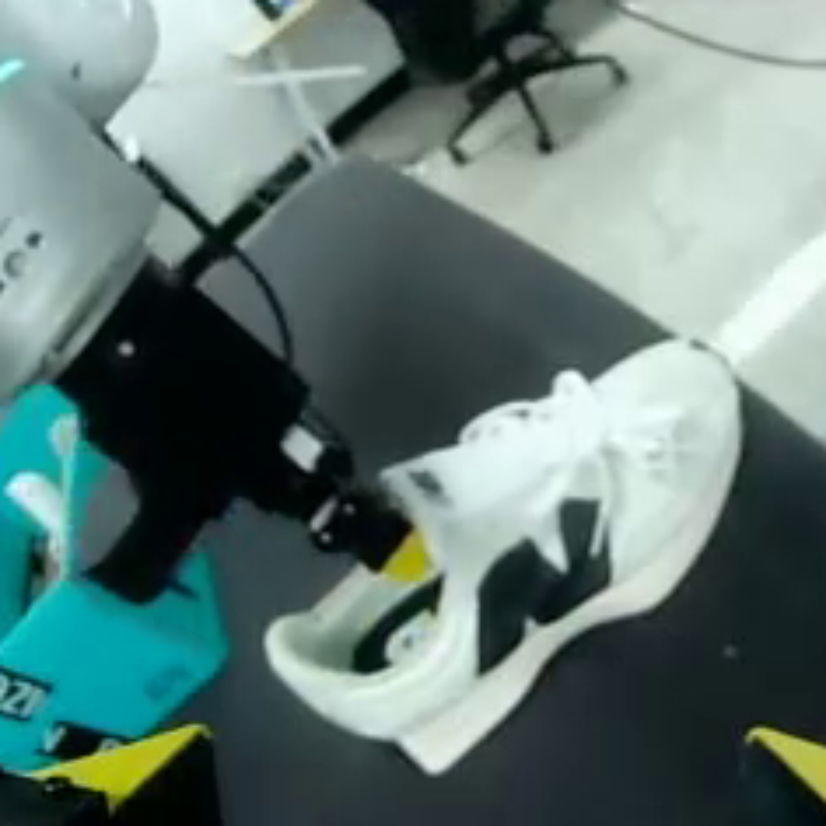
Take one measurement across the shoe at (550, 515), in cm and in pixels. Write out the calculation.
Physical span ≈ 28.4 cm
Edges: (306, 705), (732, 375)
Span in the image = √((732 − 306)² + (705 − 375)²) = 539 px
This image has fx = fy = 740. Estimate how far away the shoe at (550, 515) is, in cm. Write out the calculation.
Depth = focal length × physical span ÷ span in the image = 740 × 28.4 ÷ 539 = 39.0 cm
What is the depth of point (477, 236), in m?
0.679
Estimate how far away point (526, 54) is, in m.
2.432
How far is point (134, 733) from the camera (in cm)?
54.1
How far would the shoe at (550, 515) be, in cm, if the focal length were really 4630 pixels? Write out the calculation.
Depth = focal length × physical span ÷ span in the image = 4630 × 28.4 ÷ 539 = 244.0 cm
